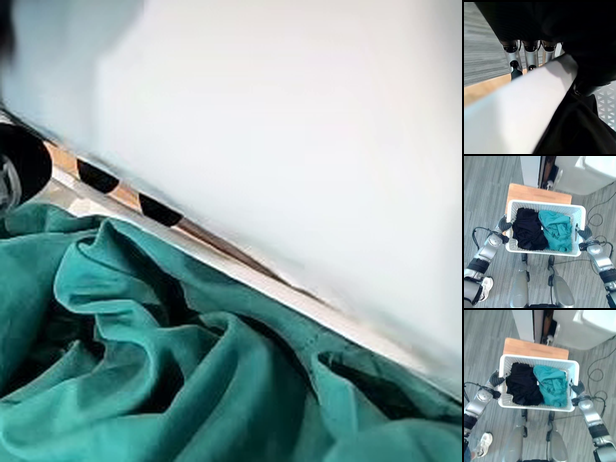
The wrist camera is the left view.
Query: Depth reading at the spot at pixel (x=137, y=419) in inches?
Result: 4.8 inches.
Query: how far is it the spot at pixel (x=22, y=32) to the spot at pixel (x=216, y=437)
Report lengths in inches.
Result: 3.6 inches.
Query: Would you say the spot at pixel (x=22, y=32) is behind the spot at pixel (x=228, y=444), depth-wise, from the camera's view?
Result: No.
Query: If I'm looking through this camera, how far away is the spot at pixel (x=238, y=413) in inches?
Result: 4.8 inches.
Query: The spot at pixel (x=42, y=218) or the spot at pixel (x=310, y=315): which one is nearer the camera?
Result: The spot at pixel (x=310, y=315).
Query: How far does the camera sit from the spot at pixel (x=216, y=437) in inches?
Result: 4.6 inches.
